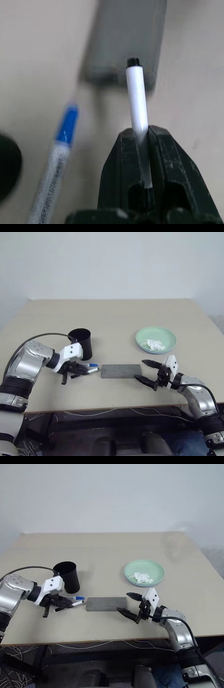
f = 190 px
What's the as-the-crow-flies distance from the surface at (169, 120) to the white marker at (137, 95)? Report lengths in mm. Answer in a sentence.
Going straight from the surface at (169, 120) to the white marker at (137, 95) covers 64 millimeters.
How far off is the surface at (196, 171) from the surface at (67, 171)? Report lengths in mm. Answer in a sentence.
The surface at (67, 171) and the surface at (196, 171) sit about 104 millimeters from each other.
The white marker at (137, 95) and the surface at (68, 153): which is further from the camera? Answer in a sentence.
Depth comparison of the white marker at (137, 95) and the surface at (68, 153): the farther is the surface at (68, 153).
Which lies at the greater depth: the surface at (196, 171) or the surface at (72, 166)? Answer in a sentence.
Of the surface at (196, 171) and the surface at (72, 166), the more remote from the camera is the surface at (72, 166).
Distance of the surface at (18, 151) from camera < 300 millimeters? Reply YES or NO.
YES
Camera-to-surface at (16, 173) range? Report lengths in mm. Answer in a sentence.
The surface at (16, 173) lies at roughly 140 millimeters from the camera.
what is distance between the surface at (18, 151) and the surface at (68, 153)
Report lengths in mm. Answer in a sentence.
The distance separating the surface at (18, 151) and the surface at (68, 153) is roughly 39 millimeters.
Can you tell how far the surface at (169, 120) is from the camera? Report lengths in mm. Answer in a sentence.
The range from the camera to the surface at (169, 120) is 147 millimeters.
